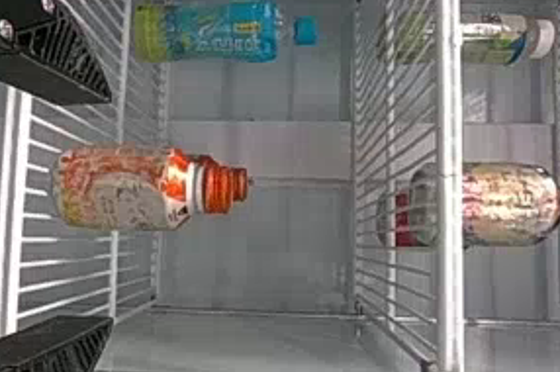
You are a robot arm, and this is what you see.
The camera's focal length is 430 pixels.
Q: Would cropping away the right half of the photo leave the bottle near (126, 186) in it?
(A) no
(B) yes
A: B
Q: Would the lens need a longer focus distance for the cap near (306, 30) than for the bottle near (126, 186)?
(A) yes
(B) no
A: A
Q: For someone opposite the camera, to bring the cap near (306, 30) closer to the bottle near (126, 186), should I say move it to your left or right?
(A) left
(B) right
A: B
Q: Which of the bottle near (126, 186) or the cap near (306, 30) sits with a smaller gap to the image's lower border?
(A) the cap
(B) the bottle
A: B
